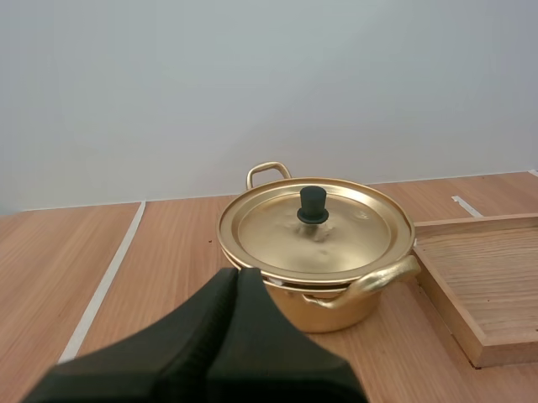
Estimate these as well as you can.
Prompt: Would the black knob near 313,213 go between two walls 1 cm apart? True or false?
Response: False

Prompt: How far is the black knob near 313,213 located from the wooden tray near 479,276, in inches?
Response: 7.0 in

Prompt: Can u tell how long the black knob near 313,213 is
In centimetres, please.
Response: 3.3 cm

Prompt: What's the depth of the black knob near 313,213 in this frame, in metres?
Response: 0.281 m

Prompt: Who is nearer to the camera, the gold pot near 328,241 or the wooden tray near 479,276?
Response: The gold pot

